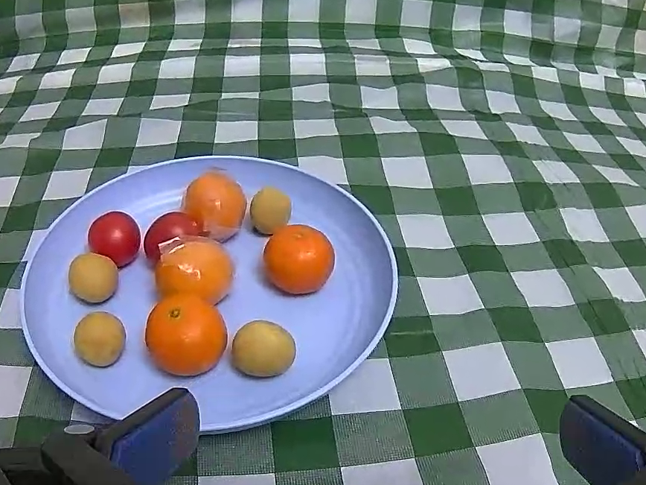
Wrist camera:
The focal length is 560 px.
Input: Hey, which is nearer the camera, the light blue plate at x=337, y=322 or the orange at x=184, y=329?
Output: It looks like the orange is nearer.
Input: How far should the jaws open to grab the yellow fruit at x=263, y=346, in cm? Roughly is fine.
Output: Approximately 3 cm.
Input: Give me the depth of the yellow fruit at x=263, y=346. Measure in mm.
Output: 244 mm or so.
